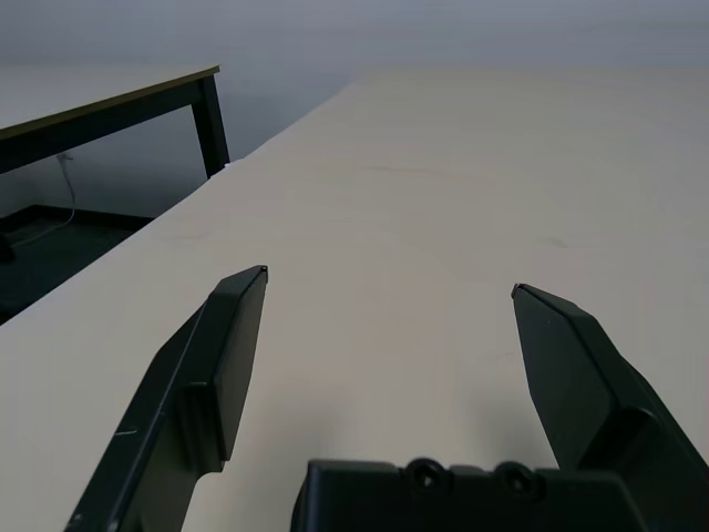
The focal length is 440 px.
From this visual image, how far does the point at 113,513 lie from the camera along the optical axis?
0.192 ft

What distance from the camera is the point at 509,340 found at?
20.4 centimetres

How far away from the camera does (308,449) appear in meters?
0.162
